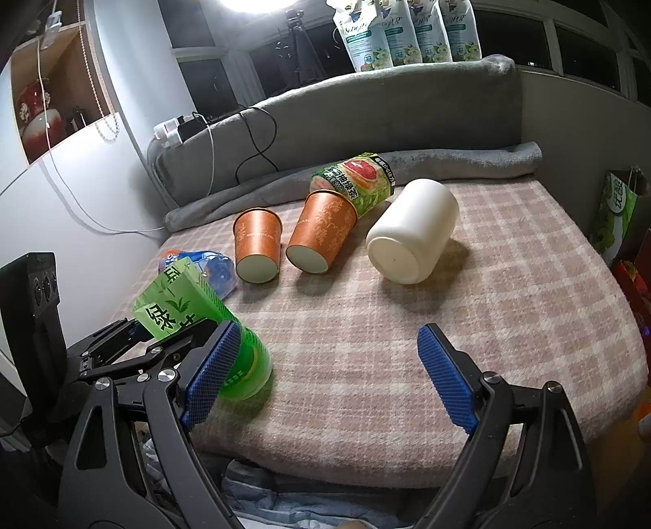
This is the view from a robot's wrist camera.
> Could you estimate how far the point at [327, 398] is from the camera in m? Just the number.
0.171
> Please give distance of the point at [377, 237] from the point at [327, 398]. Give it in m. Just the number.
0.140
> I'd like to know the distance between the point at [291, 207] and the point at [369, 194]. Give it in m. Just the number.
0.176
